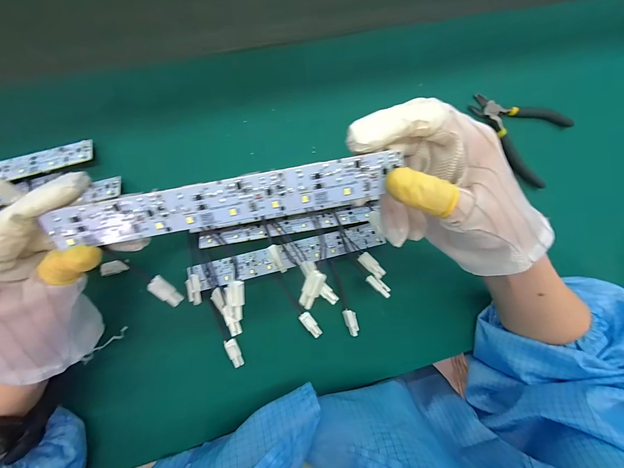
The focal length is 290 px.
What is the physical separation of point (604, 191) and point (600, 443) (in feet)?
1.884

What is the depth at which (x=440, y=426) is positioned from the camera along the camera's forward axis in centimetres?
30.3

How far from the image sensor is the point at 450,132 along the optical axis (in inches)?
6.21

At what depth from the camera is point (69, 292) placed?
0.172 metres

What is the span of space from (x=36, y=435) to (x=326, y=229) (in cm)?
26.4

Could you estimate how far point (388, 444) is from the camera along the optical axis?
20.2cm

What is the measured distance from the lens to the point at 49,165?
249 millimetres

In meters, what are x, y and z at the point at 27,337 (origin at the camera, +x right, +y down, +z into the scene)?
(-0.168, 0.061, 0.171)

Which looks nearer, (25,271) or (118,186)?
(25,271)

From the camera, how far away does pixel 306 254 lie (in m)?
0.287

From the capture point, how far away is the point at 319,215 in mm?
290

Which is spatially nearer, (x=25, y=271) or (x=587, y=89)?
(x=25, y=271)

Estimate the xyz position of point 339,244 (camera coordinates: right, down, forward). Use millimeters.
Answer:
(27, 9, 293)

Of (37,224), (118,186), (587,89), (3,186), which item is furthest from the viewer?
(587,89)

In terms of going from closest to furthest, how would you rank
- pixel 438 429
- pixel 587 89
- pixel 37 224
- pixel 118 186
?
pixel 37 224, pixel 118 186, pixel 438 429, pixel 587 89

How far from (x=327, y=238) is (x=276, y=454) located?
177mm

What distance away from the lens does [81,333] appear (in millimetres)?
201

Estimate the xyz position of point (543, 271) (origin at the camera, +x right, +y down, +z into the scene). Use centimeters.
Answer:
(17.8, 2.8, 22.7)

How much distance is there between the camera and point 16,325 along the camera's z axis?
6.44 inches

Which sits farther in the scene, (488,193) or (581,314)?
(581,314)

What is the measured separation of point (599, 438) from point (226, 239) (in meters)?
0.322

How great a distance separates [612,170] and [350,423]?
0.693 m

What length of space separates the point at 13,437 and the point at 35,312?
0.331 feet
